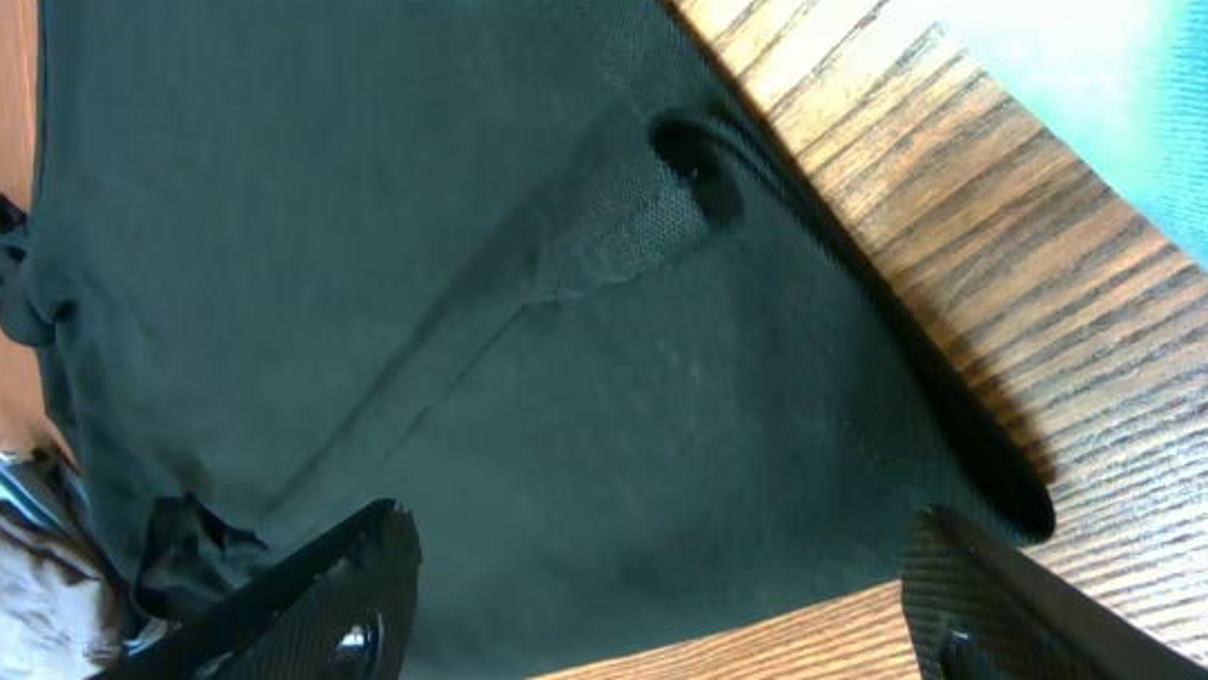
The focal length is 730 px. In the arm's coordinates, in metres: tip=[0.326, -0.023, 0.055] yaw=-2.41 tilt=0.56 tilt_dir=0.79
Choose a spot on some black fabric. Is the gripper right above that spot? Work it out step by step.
Black fabric: at (437, 279)
Where the gripper would land: (831, 330)
Gap right in the image ≈ -0.119 m
Gap up in the image ≈ -0.022 m (measured in the arm's xy plane; from this camera angle, the point appears above the landing spot)
Image right, in the arm's axes = (cos(yaw), sin(yaw)) = (cos(-2.41), sin(-2.41)) = (-0.744, -0.668)
Image up, in the arm's axes = (-sin(yaw), cos(yaw)) = (0.668, -0.744)
Move = gap right × image right + gap up × image up = -0.119 × (-0.744, -0.668) + (-0.022) × (0.668, -0.744) = (0.074, 0.096) m
Target = tip + move = (0.326, -0.023) + (0.074, 0.096) = (0.400, 0.073) m
Distance to move = √(0.074² + 0.096²) = 0.121 m
Lined up (within 0.02 m)? 0.121 ≥ 0.02, so no
